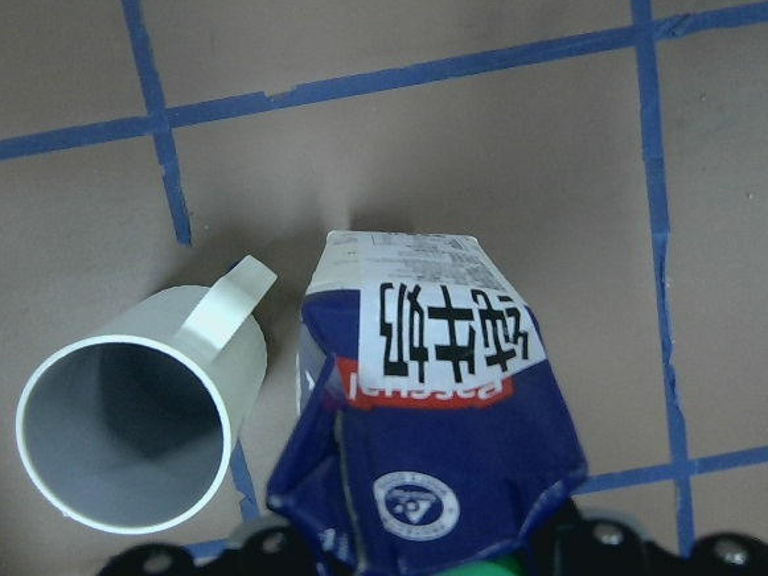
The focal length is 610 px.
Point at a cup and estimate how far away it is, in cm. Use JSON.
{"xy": [128, 418], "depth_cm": 30.6}
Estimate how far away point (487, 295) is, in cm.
19.1
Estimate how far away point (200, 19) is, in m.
0.300
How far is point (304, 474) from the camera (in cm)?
12.6
